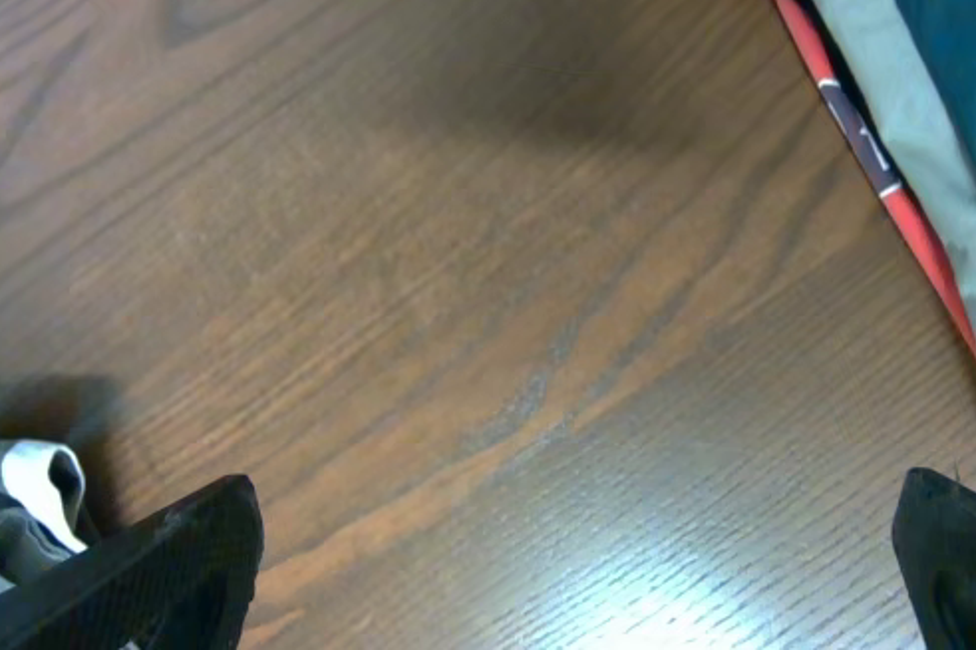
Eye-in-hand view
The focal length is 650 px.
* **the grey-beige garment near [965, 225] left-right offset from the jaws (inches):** right 5.0
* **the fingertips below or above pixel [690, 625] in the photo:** above
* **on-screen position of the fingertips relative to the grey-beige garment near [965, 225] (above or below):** below
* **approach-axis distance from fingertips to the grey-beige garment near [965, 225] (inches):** 5.1
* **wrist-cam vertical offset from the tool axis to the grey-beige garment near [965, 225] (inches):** up 0.1
